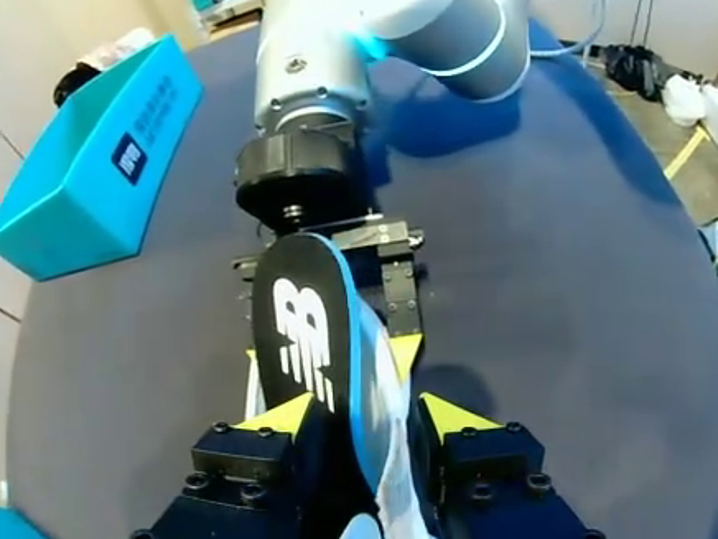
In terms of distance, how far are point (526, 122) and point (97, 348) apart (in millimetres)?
571

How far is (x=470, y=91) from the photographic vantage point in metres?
0.284

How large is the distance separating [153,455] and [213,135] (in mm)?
425

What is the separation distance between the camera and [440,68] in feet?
0.833

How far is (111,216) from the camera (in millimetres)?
330

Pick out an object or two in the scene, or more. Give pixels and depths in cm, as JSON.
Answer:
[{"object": "insole", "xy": [308, 338], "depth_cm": 13.6}]

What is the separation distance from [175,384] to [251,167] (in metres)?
0.228

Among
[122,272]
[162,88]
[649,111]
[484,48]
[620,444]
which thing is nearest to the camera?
[620,444]

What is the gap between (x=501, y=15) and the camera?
214 millimetres

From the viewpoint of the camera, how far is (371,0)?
0.654 feet

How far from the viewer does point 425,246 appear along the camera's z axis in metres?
0.297

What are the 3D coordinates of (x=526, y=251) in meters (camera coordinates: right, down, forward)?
(0.143, -0.015, 0.274)

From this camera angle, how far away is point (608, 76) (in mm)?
1469

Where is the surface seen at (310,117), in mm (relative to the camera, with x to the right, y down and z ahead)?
(-35, -106, 227)

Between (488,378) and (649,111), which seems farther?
(649,111)

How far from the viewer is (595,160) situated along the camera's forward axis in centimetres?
30.3

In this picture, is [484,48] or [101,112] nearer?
[484,48]

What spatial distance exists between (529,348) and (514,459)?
0.192 metres
